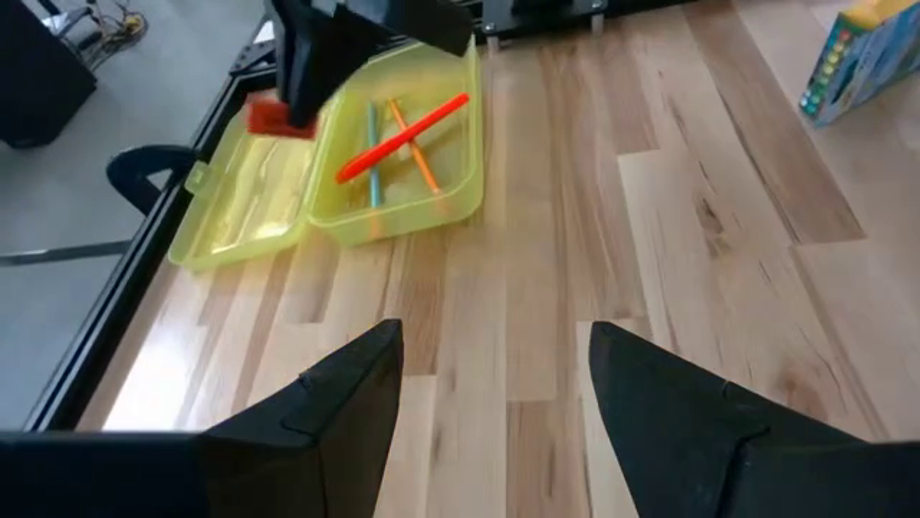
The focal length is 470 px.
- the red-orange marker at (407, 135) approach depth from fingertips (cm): 32
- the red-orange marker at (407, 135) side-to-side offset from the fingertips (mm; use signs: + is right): -60
